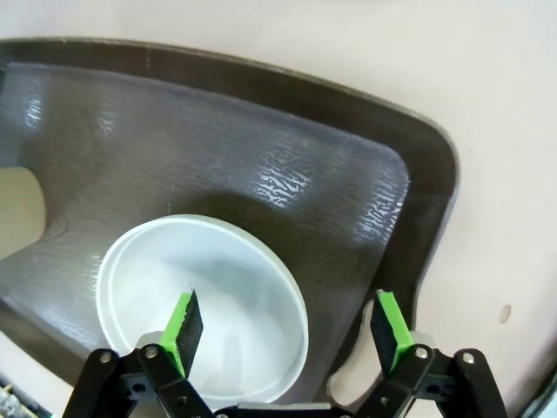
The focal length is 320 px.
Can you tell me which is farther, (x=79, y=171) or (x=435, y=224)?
(x=79, y=171)

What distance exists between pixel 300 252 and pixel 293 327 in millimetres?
51

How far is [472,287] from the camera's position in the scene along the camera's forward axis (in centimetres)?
18.2

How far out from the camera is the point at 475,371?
0.266 ft

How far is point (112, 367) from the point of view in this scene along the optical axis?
0.085m

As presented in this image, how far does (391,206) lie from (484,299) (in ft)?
0.325

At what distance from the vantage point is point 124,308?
160mm

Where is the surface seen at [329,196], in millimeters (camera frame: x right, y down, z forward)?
(27, -11, 179)

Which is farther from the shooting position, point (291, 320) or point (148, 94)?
point (148, 94)

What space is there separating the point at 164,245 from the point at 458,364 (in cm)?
14.7

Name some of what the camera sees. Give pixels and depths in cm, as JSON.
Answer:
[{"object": "dark brown plastic tray", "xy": [260, 156], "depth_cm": 17.9}, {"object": "small round white bowl", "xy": [226, 279], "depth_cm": 17.6}]

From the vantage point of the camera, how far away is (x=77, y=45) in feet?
0.504

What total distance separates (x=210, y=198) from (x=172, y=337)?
99mm

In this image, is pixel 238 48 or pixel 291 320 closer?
pixel 291 320

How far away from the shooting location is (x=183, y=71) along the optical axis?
0.529 ft

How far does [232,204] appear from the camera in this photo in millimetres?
186

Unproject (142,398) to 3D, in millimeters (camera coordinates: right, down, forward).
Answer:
(-49, 64, 90)

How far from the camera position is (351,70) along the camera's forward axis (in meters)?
0.165
